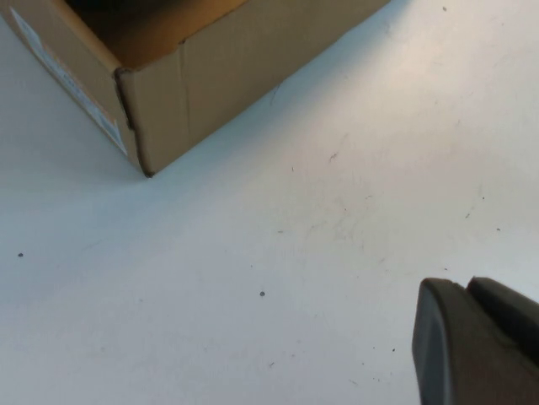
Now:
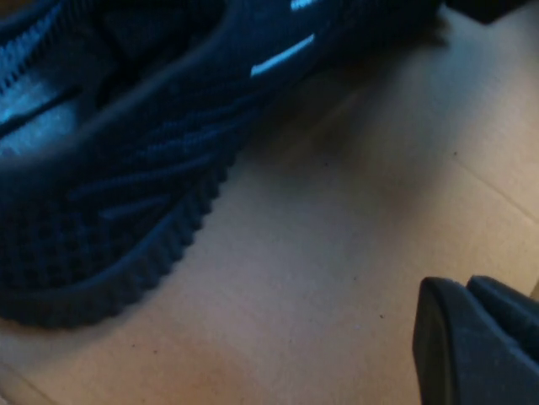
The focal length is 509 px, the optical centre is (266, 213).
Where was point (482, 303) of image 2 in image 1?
on the gripper
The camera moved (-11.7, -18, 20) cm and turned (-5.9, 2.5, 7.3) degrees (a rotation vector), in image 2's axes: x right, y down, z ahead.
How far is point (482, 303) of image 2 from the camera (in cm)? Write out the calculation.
Same point in image 1: it moves with the camera, so can't triangulate
Depth ~ 9.8 cm
